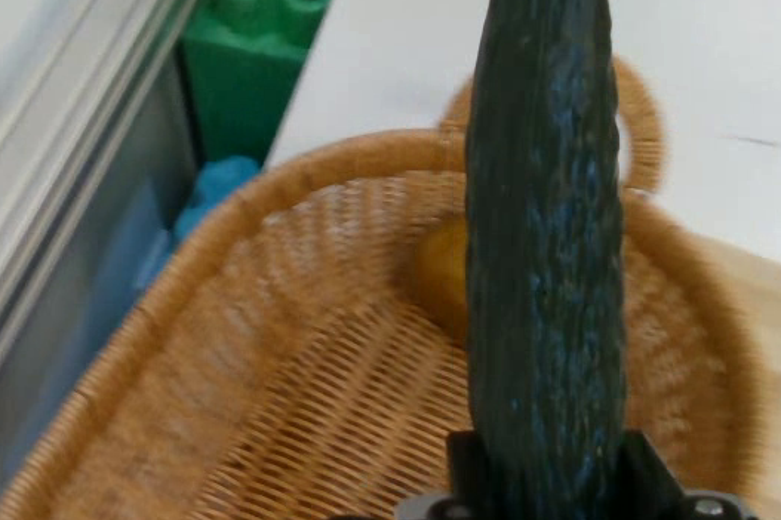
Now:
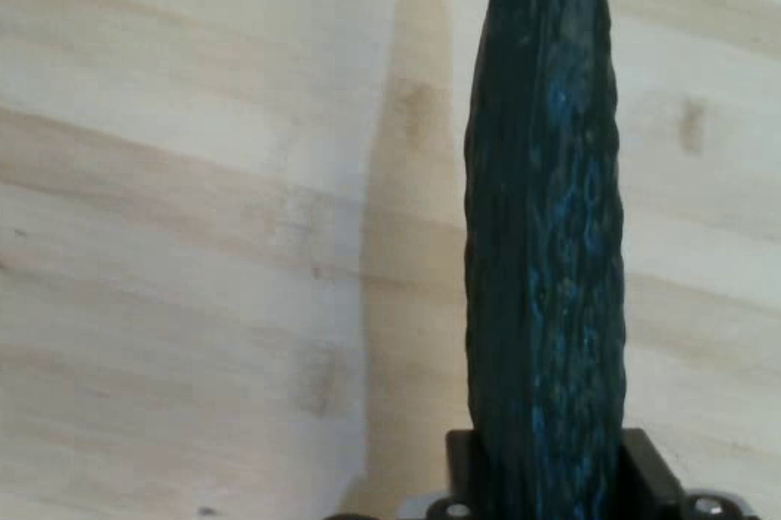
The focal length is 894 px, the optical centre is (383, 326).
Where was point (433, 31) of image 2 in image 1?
out of view
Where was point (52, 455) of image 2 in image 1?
out of view
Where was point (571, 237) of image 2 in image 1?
moved
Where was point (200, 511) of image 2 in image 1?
out of view
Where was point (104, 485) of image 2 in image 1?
out of view
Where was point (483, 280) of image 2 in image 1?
moved
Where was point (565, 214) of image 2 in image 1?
moved
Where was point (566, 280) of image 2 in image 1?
moved
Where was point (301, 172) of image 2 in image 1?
out of view
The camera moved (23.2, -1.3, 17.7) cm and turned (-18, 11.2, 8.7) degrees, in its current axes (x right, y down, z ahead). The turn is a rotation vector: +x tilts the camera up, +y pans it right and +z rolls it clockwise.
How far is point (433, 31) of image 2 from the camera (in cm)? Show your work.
In image 1: out of view, so can't triangulate
Depth: about 32.2 cm
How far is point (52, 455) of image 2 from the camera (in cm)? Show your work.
In image 1: out of view, so can't triangulate
Depth: about 26.4 cm
